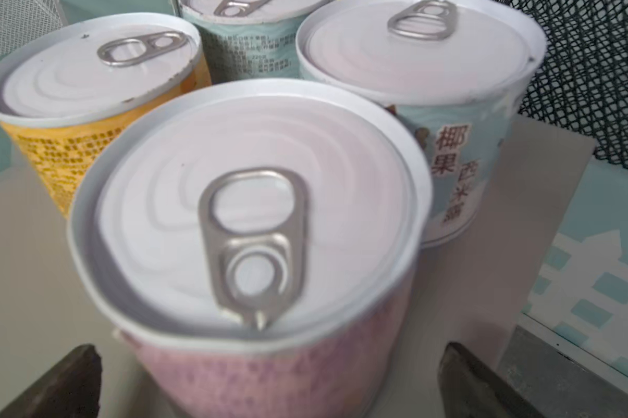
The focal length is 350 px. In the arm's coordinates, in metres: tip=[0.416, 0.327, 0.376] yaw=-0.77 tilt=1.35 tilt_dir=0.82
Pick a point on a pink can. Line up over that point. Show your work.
Pink can: pixel (251, 208)
Where the gripper would land: (265, 369)
Error right in the image ≈ 0.001 m
Error up in the image ≈ 0.009 m
Image right, in the arm's axes = (cos(yaw), sin(yaw)) = (cos(-0.77), sin(-0.77)) = (0.718, -0.696)
Image up, in the arm's axes = (-sin(yaw), cos(yaw)) = (0.696, 0.718)
Move = error right × image right + error up × image up = 0.001 × (0.718, -0.696) + 0.009 × (0.696, 0.718) = (0.007, 0.006) m
Goal = tip + move = (0.416, 0.327) + (0.007, 0.006) = (0.423, 0.333) m
Length of the move = √(0.007² + 0.006²) = 0.009 m
Lined up before moving (within 0.02 m)? 0.009 < 0.02, so yes
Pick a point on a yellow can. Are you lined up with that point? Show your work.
Yellow can: pixel (70, 89)
Where the gripper would land: (265, 369)
Error right in the image ≈ -0.061 m
Error up in the image ≈ 0.066 m
Image right, in the arm's axes = (cos(yaw), sin(yaw)) = (cos(-0.77), sin(-0.77)) = (0.718, -0.696)
Image up, in the arm's axes = (-sin(yaw), cos(yaw)) = (0.696, 0.718)
Move = error right × image right + error up × image up = -0.061 × (0.718, -0.696) + 0.066 × (0.696, 0.718) = (0.002, 0.090) m
Goal = tip + move = (0.416, 0.327) + (0.002, 0.090) = (0.418, 0.417) m
Length of the move = √(0.002² + 0.090²) = 0.090 m
Lined up (within 0.02 m)? 0.090 ≥ 0.02, so no
